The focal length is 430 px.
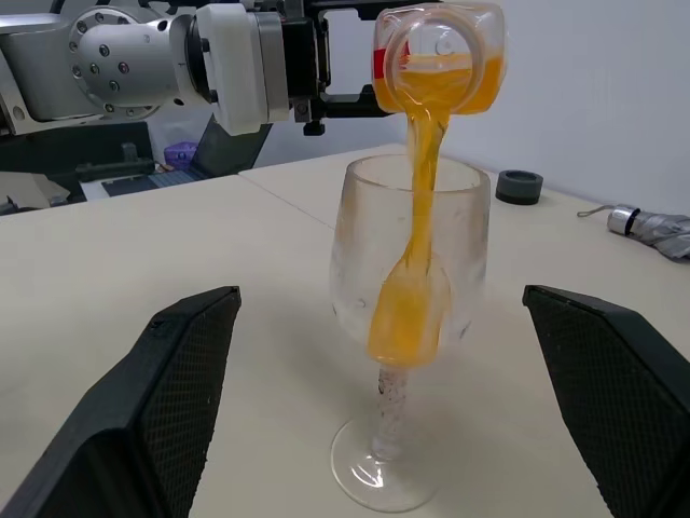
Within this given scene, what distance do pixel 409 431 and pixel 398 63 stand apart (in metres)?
0.211

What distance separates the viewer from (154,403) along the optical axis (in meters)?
0.061

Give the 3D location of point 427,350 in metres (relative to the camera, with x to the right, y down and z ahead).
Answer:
(0.038, 0.040, 0.185)

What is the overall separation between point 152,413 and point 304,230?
0.475 meters

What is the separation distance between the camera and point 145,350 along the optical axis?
0.223 ft

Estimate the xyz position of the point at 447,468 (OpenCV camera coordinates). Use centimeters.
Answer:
(6.2, 12.1, 24.2)

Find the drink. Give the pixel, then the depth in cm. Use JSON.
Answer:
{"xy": [415, 260], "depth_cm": 16.6}

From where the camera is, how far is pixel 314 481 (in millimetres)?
235

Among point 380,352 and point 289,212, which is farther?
point 289,212

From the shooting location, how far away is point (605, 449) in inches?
2.83

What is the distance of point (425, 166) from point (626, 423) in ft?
0.404

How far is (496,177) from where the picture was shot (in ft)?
2.323

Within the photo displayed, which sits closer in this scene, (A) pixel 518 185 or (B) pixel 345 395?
(B) pixel 345 395

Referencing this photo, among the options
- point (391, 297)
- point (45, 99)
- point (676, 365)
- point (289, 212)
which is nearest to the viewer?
point (676, 365)

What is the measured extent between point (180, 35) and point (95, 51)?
45 mm

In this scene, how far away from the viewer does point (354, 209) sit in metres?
0.171

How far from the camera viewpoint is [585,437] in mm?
77

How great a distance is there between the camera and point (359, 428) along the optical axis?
26.6 centimetres
